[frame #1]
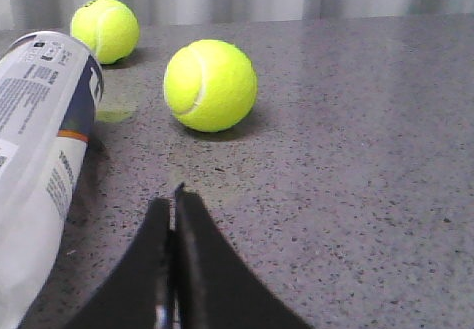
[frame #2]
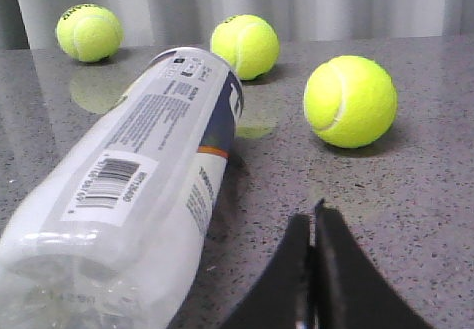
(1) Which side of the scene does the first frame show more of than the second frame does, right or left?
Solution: right
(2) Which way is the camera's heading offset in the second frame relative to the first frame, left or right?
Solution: left
